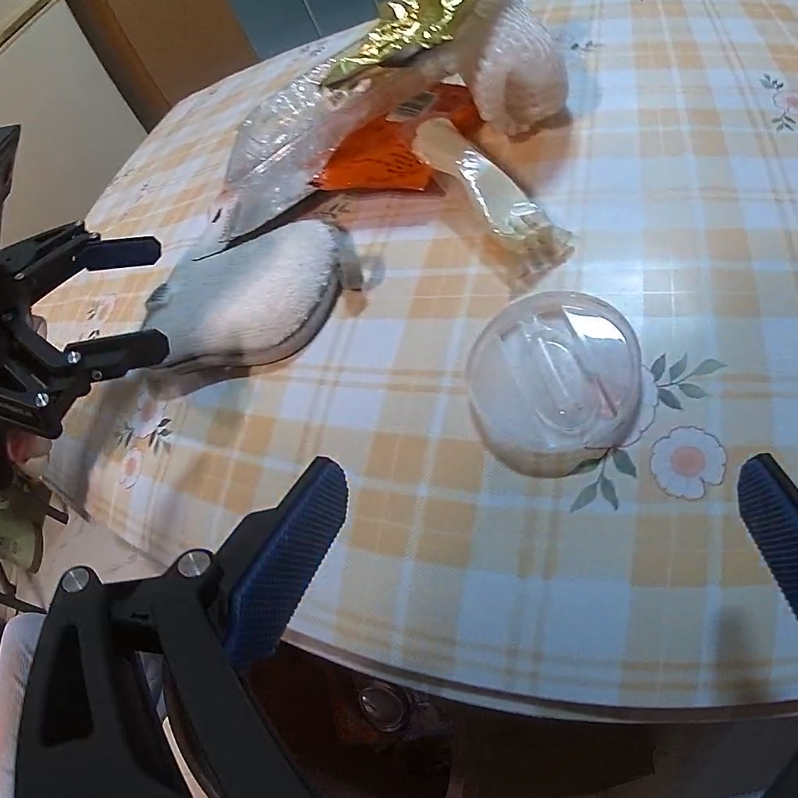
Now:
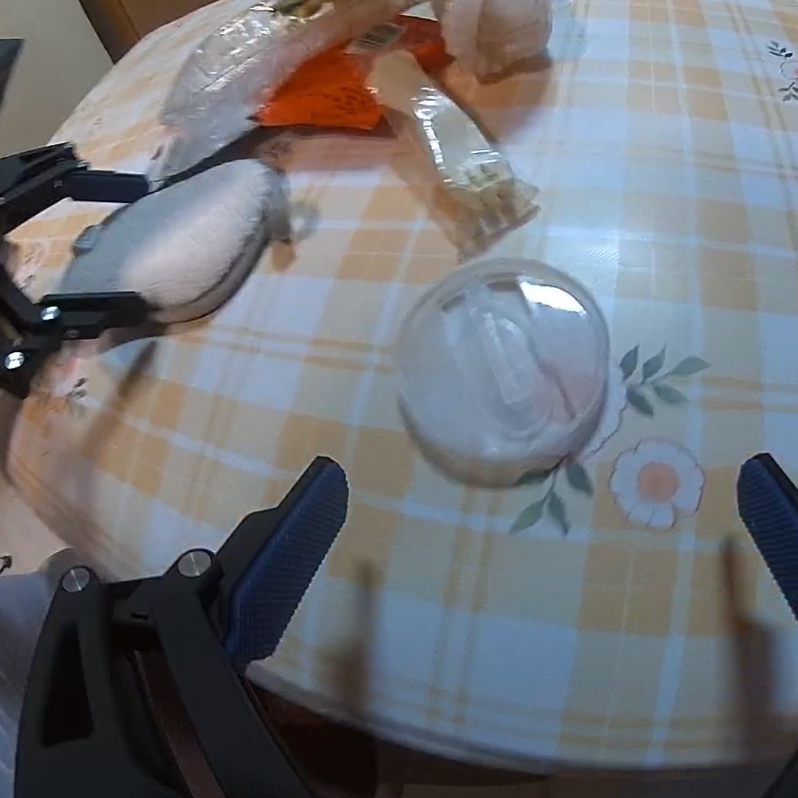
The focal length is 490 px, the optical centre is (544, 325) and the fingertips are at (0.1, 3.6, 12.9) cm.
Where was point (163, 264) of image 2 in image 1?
[244, 315]
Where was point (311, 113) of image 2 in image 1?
[365, 177]
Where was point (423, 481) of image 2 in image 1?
[496, 476]
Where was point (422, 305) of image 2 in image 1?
[484, 335]
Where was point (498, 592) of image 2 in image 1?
[563, 561]
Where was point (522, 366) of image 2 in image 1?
[571, 378]
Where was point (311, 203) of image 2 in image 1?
[375, 256]
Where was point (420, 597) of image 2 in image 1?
[497, 572]
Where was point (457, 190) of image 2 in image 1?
[504, 239]
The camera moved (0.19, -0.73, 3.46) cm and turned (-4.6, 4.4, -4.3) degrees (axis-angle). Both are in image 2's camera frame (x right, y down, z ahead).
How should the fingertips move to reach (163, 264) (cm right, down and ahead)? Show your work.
Same point in image 1: (244, 315)
Lens distortion: too large to triangulate
Depth ≈ 16.7 cm
Right of the camera ≈ -16.9 cm
Down from the camera ≈ -2.7 cm
From the fingertips = (right, down, depth) - fingertips = (-16.9, -2.7, 16.7) - (0.1, 3.6, 12.9) = (-17.0, -6.3, 3.8) cm
Is that point where the fingertips would close? no
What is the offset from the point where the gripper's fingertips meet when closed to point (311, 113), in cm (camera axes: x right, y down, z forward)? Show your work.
Same point in image 1: (365, 177)
Lens distortion: too large to triangulate
Depth ≈ 20.7 cm
Right of the camera ≈ -11.6 cm
Down from the camera ≈ -10.5 cm
From the fingertips = (right, down, depth) - fingertips = (-11.6, -10.5, 20.7) - (0.1, 3.6, 12.9) = (-11.7, -14.1, 7.8) cm
Is that point where the fingertips would close? no
